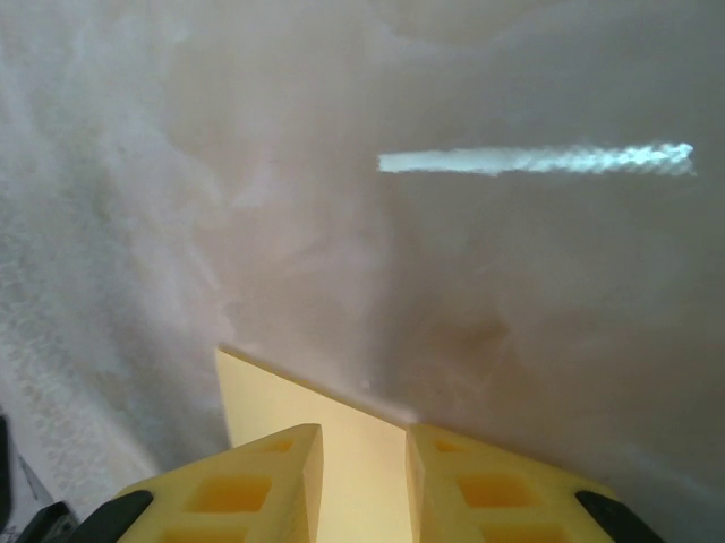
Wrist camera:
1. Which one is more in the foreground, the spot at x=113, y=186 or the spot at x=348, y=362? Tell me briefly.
The spot at x=348, y=362 is closer.
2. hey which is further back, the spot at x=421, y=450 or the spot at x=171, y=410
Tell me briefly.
The spot at x=171, y=410, I'd say.
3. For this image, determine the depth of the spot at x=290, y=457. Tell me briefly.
Somewhere near 7.4cm.
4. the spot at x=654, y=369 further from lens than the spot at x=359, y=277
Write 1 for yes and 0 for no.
0
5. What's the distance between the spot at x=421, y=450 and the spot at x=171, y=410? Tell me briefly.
Close to 13.9cm.
